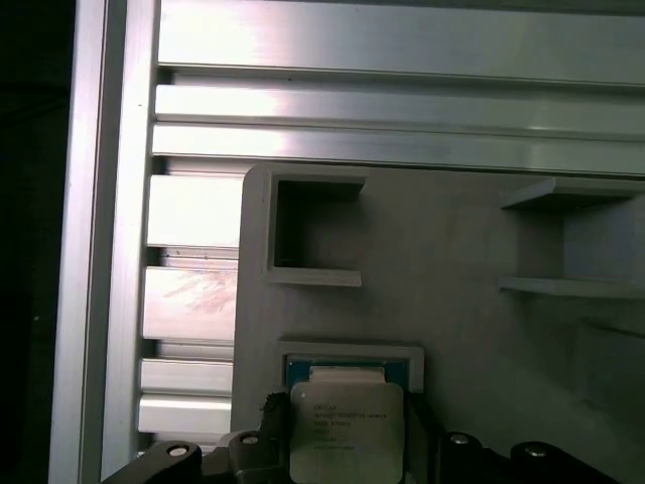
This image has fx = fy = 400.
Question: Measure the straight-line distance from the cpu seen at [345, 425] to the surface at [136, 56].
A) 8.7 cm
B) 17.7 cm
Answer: B

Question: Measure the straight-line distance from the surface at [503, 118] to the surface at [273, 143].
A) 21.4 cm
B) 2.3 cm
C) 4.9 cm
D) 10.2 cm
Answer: D

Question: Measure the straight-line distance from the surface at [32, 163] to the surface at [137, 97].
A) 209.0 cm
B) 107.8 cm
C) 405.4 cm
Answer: B

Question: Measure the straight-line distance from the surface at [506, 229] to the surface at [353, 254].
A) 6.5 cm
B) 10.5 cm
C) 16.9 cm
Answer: A

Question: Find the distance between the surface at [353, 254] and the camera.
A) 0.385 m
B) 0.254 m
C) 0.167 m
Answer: C

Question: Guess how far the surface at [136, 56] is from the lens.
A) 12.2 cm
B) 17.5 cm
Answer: B

